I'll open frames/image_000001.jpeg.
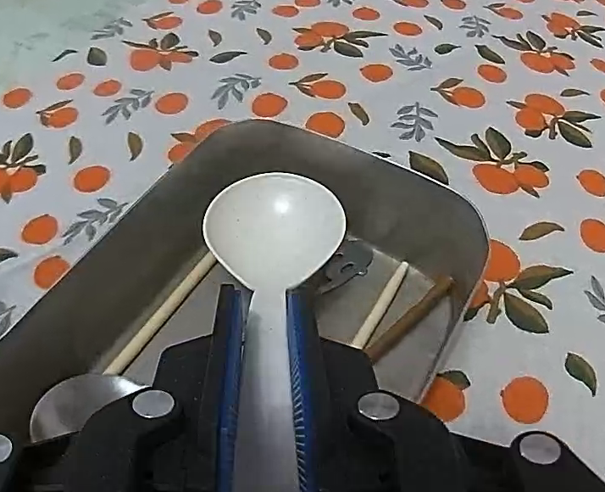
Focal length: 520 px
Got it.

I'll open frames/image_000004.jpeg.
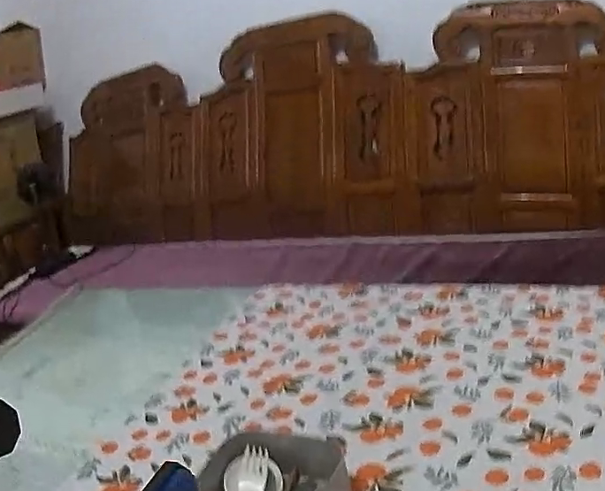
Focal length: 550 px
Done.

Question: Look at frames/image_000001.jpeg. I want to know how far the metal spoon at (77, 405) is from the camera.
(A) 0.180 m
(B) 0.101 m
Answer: (A) 0.180 m

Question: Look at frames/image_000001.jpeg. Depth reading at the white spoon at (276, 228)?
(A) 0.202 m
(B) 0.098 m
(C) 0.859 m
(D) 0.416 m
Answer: (A) 0.202 m

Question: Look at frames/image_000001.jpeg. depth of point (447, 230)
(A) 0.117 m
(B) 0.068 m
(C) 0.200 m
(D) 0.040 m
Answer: (C) 0.200 m

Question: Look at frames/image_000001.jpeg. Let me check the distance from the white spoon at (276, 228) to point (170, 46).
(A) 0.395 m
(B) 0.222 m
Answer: (B) 0.222 m

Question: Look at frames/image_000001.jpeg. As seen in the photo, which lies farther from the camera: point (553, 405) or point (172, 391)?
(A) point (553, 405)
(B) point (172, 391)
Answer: (A) point (553, 405)

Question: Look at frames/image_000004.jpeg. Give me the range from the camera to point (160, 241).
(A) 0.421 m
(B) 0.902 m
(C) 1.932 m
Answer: (C) 1.932 m

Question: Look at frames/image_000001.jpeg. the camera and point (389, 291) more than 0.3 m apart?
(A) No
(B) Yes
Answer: (A) No

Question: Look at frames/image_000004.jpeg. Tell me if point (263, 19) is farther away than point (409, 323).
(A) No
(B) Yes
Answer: (B) Yes

